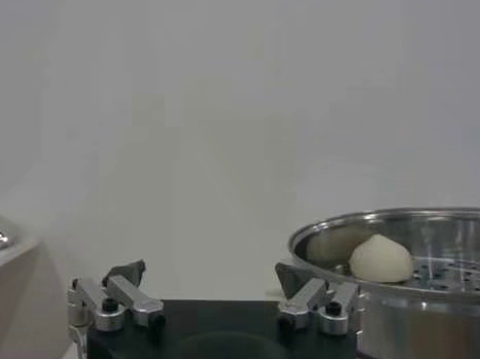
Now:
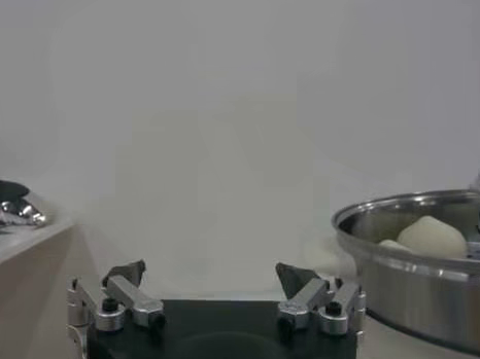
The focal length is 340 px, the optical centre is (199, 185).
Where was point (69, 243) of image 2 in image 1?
[34, 262]
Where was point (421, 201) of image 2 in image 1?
[370, 219]
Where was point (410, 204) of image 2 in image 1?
[360, 222]
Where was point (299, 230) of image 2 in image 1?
[265, 245]
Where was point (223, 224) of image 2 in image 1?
[190, 240]
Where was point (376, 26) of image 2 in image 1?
[333, 48]
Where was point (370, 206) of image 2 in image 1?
[324, 225]
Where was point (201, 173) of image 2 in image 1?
[168, 190]
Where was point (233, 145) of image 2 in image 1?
[199, 162]
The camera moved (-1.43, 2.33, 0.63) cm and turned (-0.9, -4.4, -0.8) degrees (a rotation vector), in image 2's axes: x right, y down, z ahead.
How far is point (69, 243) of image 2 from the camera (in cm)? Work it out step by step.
Match in image 1: (34, 262)
Lens distortion: small
Without the rotation = (34, 262) rotated by (0.9, 4.4, 0.8) degrees = (65, 252)
Disparity in y = 252 − 243 = 9 px, too small to triangulate
Depth by eye ≈ 76.5 cm
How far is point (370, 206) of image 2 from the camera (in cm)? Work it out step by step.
Match in image 1: (324, 225)
Lens distortion: small
Without the rotation = (324, 225) rotated by (0.9, 4.4, 0.8) degrees = (354, 223)
Disparity in y = 223 − 206 = 17 px
Pixels from centre = 223 − 185 = 38 px
Depth = (focal length × move down − pixels from centre × move ahead) / disparity = (340 × 2.33 − 38 × 0.63) / 17 = (792.2 − 23.94) / 17 = 768.26 / 17 = 45.2 cm
